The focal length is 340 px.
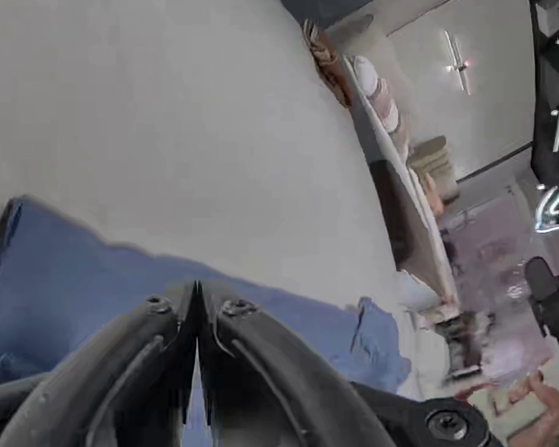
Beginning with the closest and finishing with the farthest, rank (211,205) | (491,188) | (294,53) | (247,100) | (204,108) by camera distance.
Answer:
(211,205)
(204,108)
(247,100)
(294,53)
(491,188)

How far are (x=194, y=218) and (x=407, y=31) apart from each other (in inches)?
142.98

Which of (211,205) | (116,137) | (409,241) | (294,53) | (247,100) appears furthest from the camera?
(409,241)

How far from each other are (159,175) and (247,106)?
0.241 m

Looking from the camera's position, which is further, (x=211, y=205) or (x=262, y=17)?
(x=262, y=17)

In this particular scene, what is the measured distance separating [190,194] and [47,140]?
0.131 meters

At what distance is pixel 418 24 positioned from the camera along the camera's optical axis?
294.9cm

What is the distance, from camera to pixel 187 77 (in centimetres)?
32.8

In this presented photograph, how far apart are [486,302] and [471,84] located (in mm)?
4972

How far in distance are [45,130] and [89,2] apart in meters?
0.148

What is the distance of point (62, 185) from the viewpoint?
0.554 ft

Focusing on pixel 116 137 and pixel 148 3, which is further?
pixel 148 3

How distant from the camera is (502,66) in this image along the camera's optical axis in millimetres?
3535

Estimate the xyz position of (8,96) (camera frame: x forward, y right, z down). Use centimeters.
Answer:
(14.3, -15.5, -6.7)

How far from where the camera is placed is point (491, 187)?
6089mm

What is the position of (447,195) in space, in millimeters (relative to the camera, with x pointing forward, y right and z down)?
(5895, 3085, -358)

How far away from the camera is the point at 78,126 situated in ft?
0.619

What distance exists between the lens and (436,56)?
333.0cm

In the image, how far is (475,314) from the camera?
262.29 inches

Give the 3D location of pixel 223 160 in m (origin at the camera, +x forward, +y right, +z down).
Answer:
(0.344, -0.057, -0.065)

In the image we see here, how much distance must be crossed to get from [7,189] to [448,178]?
6071 mm

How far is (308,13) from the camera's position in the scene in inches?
108.21

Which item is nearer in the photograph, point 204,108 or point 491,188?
point 204,108
